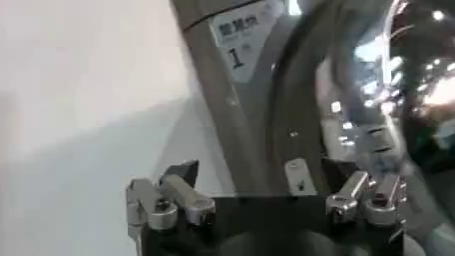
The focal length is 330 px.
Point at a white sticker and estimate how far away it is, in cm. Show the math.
Pixel: (241, 27)
Opposite edges: (213, 18), (264, 43)
Size in pixels = sqrt((264 - 213)^2 + (43 - 18)^2) = 57 px
Physical size: about 9.0 cm
Depth = focal length * physical size / size in pixels = 330 * 9.0 / 57 = 52.1 cm
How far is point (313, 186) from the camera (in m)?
0.45
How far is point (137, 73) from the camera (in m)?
1.27
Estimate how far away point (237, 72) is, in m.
0.50
